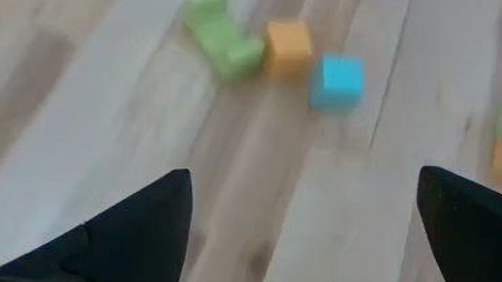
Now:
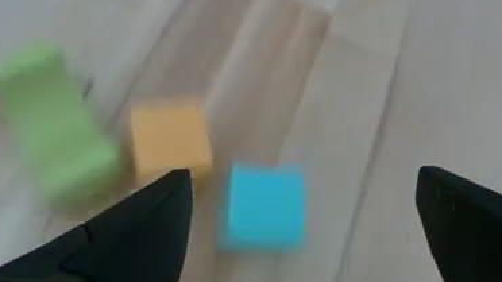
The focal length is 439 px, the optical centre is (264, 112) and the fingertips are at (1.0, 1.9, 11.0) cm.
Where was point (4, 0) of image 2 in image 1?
out of view
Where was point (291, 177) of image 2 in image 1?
[354, 61]
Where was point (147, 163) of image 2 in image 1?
[281, 50]
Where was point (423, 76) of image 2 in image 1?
[424, 17]
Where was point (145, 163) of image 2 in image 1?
[279, 50]
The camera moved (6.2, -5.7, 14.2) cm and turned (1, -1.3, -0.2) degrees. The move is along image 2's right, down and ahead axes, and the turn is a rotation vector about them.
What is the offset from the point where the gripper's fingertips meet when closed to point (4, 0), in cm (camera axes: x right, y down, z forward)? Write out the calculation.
Same point in image 1: out of view, so can't triangulate
Depth ≈ 21.1 cm
Right of the camera ≈ -12.7 cm
Down from the camera ≈ -5.4 cm
Offset = (right, down, depth) - fingertips = (-12.7, -5.4, 21.1) - (1.0, 1.9, 11.0) = (-13.7, -7.3, 10.1) cm
Between the fingers? no
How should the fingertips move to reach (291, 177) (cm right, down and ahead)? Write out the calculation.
Same point in image 1: (354, 61)
Lens distortion: small
Without the rotation = (354, 61) rotated by (-1, 1.3, 0.2) degrees = (364, 69)
Disparity in y = 69 - 177 = -108 px
Pixels from centre = 69 - 112 = -43 px
Depth = (focal length × move down - pixels from centre × move ahead) / disparity = (439 × (-5.7) - (-43) × 14.2) / (-108) = (-2502.3 - (-610.6)) / (-108) = -1891.7 / (-108) = 17.5 cm
Right of the camera = (x - centre x) × depth / focal length = (291 - 264) × 17.5 / 439 = 1.1 cm
Down from the camera = (y - centre y) × depth / focal length = (177 - 112) × 17.5 / 439 = 2.6 cm
Offset = (right, down, depth) - fingertips = (1.1, 2.6, 17.5) - (1.0, 1.9, 11.0) = (0.1, 0.7, 6.5) cm
Between the fingers? no
